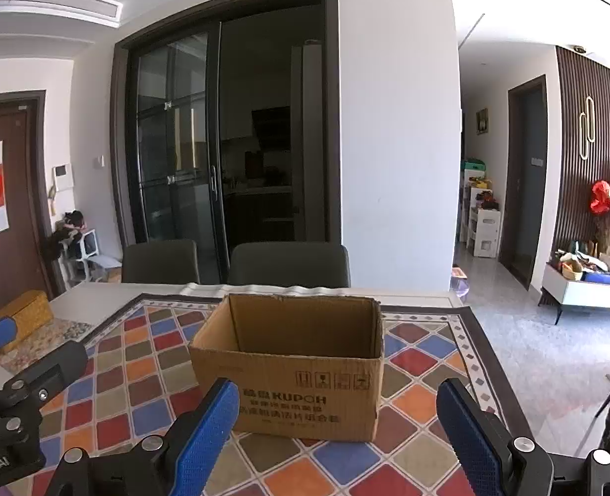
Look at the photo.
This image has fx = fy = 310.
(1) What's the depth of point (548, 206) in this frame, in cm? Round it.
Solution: 197
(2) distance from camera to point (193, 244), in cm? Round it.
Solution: 107
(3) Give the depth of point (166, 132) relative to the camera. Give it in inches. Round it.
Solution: 69
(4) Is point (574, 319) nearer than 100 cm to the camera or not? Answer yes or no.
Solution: No
